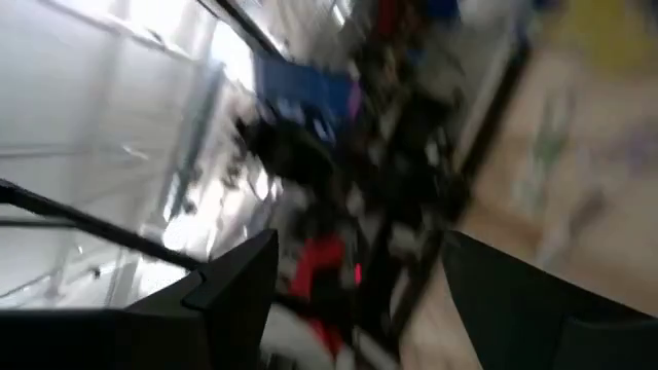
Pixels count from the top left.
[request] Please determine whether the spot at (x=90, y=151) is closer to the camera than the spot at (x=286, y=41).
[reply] yes
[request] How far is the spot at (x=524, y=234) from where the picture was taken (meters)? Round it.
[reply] 0.5 m
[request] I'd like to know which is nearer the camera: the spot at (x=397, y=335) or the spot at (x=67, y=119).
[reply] the spot at (x=397, y=335)
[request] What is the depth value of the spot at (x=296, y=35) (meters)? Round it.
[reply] 4.9 m
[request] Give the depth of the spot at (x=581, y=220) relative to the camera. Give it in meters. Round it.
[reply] 0.4 m
